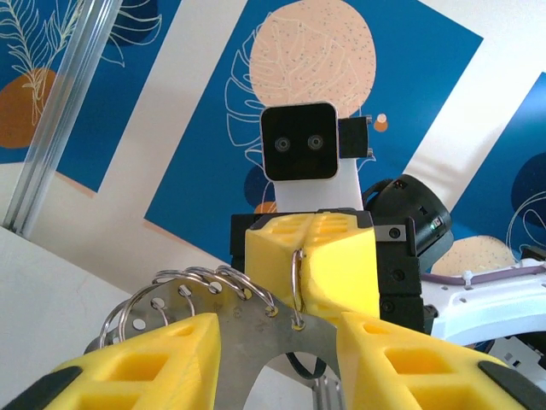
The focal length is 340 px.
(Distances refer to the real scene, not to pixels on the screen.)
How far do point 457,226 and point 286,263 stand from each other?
667 millimetres

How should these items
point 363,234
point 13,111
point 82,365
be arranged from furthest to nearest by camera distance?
point 13,111, point 363,234, point 82,365

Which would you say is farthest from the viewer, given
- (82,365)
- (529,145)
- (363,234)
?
(529,145)

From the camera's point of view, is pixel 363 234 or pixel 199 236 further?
pixel 199 236

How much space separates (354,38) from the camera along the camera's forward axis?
0.62 meters

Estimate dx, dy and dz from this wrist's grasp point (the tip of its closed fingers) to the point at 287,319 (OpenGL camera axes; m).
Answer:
(0.003, -0.002, -0.013)

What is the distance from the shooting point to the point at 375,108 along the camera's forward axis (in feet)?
2.09

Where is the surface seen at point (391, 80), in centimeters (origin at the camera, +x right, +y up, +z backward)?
(22.1, 23.2, -62.6)

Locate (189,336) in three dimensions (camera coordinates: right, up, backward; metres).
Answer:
(-0.019, -0.030, -0.076)

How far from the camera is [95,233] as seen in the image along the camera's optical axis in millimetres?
712

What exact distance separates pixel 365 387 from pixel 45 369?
20.52 inches

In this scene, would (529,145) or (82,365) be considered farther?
(529,145)

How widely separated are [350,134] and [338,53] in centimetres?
51.1

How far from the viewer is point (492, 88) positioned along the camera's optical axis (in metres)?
0.62

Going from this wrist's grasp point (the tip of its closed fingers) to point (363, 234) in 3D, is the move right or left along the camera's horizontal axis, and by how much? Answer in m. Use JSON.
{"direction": "right", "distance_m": 0.029}

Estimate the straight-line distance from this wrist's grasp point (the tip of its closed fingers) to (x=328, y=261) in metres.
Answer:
0.03

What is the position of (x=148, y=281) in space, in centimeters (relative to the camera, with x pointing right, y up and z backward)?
(-26.9, -16.6, -72.2)

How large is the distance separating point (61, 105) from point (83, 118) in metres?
0.04

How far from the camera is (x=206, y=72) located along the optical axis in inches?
25.31

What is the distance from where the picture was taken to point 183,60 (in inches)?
25.26

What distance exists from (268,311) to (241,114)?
23.12 inches

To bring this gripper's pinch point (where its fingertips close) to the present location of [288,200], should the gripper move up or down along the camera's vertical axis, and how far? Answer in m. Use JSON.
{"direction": "up", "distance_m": 0.037}

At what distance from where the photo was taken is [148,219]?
70.0 cm

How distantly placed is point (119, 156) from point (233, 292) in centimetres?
65.7

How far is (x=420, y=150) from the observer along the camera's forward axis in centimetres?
64.5

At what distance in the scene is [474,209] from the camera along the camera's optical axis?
2.156 feet

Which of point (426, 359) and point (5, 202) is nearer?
point (426, 359)
